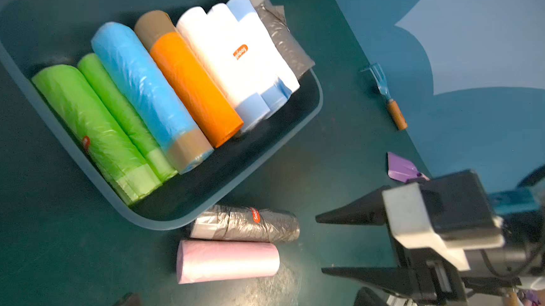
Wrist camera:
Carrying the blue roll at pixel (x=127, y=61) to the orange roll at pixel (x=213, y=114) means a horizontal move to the right in the frame.
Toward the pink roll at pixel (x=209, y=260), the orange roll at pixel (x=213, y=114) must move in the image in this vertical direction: down.
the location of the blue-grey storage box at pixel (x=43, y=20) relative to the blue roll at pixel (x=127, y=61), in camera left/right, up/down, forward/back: 8 centimetres left, 4 centimetres up and 0 centimetres back
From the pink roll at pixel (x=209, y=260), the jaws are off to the right as seen in the photo.
